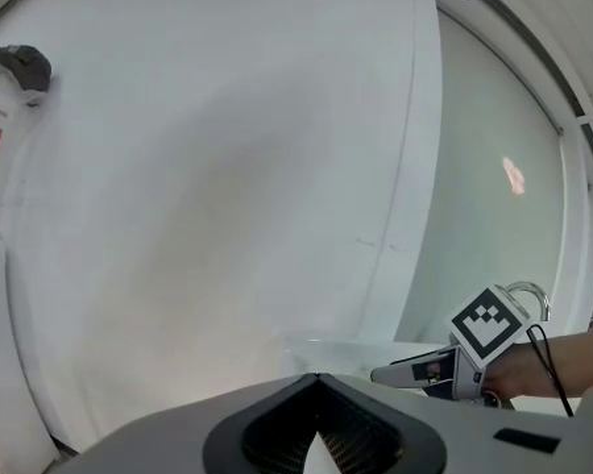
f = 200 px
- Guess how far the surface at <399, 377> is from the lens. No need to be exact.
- around 185 millimetres
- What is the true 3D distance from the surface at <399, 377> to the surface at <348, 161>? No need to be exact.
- around 361 millimetres
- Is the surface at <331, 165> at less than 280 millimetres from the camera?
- no
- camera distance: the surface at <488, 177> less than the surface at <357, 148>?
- no
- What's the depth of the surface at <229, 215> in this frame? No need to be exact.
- around 334 millimetres
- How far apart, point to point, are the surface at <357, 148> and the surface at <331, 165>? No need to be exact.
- around 67 millimetres
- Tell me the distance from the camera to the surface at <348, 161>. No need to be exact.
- around 361 millimetres
